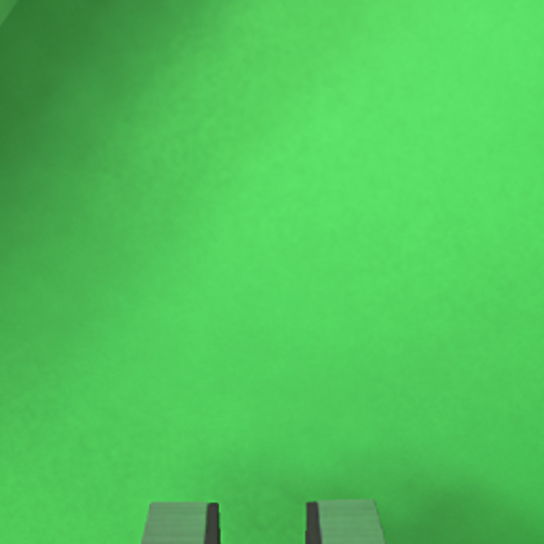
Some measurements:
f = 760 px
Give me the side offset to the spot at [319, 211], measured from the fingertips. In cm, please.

1.0 cm right.

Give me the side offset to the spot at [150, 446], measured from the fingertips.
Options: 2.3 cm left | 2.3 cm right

2.3 cm left

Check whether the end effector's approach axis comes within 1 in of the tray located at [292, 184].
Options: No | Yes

No

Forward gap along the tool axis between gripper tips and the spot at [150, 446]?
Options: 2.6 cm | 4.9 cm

2.6 cm

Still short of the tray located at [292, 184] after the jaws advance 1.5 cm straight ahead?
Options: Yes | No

Yes

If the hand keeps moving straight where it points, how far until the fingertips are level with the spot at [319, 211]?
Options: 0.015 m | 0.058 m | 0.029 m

0.029 m

